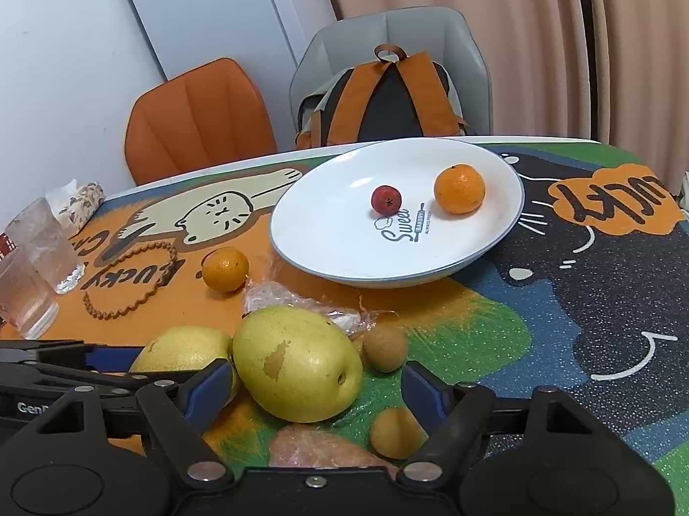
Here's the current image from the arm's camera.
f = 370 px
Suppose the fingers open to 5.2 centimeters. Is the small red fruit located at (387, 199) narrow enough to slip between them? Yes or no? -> yes
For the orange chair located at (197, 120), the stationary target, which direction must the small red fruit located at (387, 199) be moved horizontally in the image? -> left
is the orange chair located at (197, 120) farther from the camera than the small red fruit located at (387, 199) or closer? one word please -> farther
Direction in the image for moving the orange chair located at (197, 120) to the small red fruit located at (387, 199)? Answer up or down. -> down
